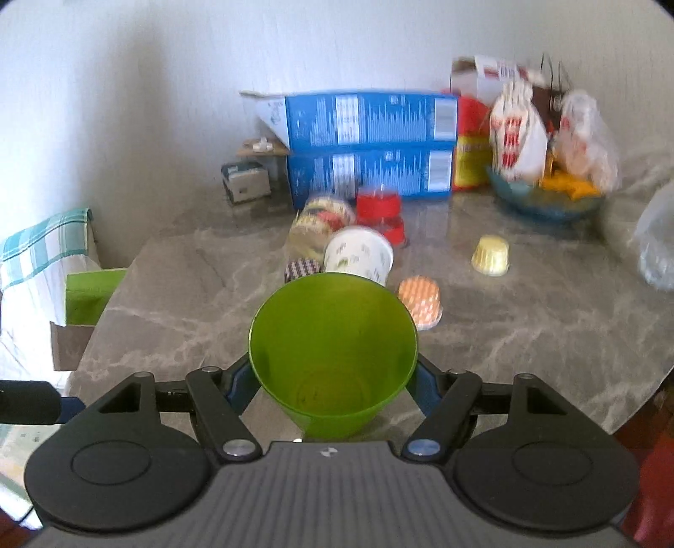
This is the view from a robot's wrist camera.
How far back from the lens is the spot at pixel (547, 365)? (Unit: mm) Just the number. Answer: 223
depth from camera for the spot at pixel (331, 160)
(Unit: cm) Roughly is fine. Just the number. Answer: 51
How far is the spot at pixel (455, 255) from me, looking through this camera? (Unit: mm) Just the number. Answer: 390
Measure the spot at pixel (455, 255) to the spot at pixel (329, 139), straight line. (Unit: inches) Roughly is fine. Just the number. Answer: 11
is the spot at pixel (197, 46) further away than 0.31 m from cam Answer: Yep
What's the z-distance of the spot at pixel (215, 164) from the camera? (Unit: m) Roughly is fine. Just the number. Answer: 0.71
